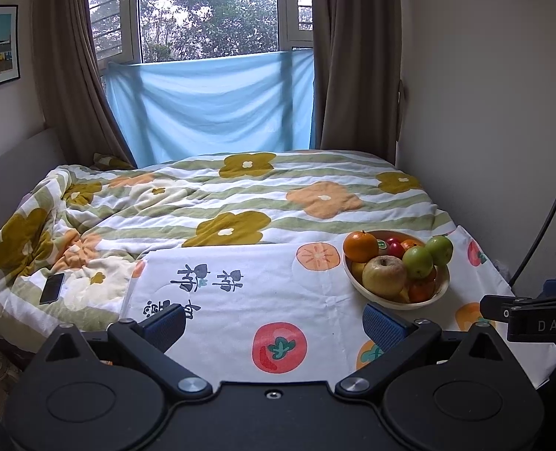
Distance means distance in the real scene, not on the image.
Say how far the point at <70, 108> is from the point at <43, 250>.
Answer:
42.0 inches
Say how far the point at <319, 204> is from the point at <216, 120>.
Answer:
38.1 inches
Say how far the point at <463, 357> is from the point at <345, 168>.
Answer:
50.1 inches
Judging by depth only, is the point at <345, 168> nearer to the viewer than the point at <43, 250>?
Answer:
Nope
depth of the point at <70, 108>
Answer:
48.6 inches
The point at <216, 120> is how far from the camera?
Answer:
62.5 inches
